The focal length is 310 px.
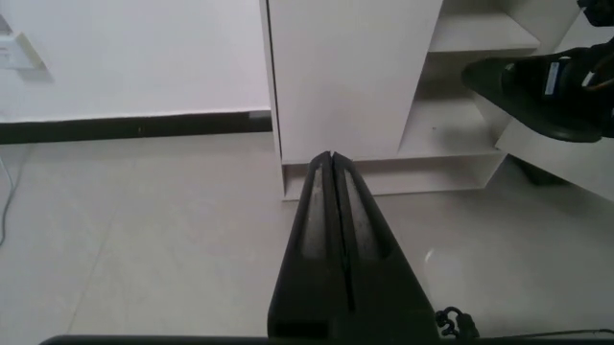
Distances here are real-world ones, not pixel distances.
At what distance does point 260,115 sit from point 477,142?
1.489 feet

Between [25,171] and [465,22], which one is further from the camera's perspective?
[25,171]

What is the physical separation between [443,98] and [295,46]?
39.5cm

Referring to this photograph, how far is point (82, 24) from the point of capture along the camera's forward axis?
563 mm

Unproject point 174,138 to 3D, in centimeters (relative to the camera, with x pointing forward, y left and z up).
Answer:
(73.3, 30.9, 8.9)

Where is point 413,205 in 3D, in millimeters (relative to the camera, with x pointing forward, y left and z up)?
(637, -219, -60)

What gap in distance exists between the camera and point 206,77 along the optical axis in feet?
2.141

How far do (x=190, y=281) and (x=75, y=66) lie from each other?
19.08 inches

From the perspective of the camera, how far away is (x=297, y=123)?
478mm

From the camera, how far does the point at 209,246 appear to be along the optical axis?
1.897 ft

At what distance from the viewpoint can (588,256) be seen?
1.874ft

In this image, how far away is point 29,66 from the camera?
0.593m

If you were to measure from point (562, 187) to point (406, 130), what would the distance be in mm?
383

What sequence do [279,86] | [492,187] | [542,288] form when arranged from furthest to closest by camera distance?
[492,187] > [542,288] > [279,86]

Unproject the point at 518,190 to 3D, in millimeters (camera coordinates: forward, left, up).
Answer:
(661, -455, -30)

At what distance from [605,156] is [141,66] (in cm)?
82.4

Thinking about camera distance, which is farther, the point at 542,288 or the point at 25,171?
the point at 25,171

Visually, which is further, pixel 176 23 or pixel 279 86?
pixel 176 23

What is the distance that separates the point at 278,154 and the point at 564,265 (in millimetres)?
555

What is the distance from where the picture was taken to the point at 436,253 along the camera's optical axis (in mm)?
573

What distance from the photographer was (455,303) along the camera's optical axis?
51.6cm

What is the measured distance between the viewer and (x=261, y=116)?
72.4 cm

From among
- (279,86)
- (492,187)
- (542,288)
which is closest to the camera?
(279,86)
